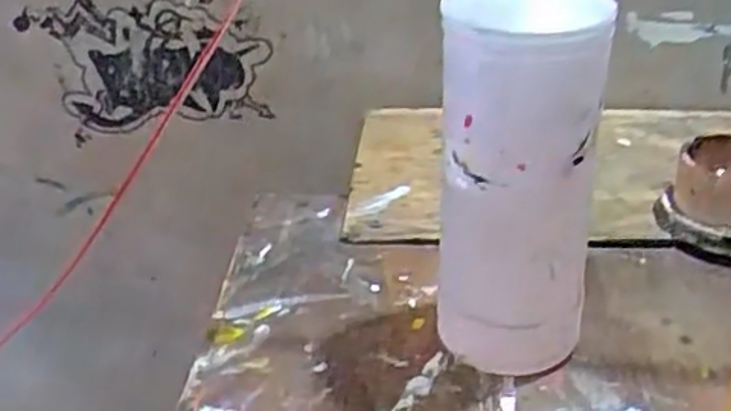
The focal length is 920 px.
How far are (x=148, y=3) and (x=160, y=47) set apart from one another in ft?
0.15

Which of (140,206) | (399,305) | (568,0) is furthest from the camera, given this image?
(140,206)

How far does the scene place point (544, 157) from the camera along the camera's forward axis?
1.402 ft

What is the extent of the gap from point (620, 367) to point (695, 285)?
0.09 meters

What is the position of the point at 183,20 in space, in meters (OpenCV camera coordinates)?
(-0.161, -0.164, 0.820)

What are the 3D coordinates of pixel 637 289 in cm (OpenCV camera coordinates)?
(16.8, 5.2, 56.2)

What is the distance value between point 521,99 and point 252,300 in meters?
0.24

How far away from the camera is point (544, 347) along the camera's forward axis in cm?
49.5

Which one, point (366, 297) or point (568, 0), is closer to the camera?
point (568, 0)

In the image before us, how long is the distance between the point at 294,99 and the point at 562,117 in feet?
1.53

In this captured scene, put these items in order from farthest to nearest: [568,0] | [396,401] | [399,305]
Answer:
[399,305]
[396,401]
[568,0]

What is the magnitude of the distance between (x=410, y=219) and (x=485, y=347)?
161 millimetres

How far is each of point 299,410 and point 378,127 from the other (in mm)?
335

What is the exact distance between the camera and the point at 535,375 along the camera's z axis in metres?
0.50

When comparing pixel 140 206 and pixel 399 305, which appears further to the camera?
pixel 140 206

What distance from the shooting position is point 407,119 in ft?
2.56

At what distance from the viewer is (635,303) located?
1.798ft

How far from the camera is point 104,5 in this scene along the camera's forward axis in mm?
833

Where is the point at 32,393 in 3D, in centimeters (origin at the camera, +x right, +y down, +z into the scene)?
(-37.7, 21.4, 105.9)

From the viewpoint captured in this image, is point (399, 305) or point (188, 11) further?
point (188, 11)

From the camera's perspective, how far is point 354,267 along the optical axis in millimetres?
598

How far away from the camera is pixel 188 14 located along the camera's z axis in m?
0.81

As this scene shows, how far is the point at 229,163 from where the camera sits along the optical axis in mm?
914
